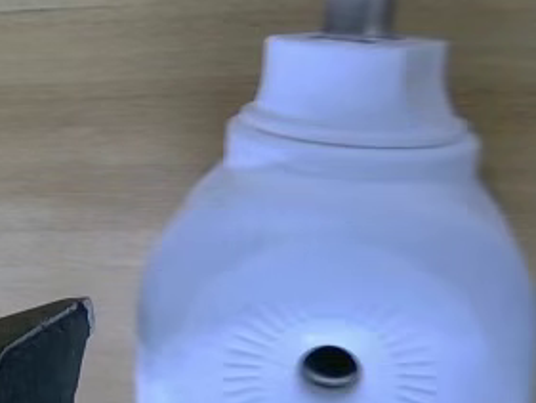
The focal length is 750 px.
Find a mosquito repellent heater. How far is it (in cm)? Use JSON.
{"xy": [342, 306], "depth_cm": 9.3}
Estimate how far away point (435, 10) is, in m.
0.121
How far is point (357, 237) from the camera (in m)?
0.091
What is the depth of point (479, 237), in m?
0.094
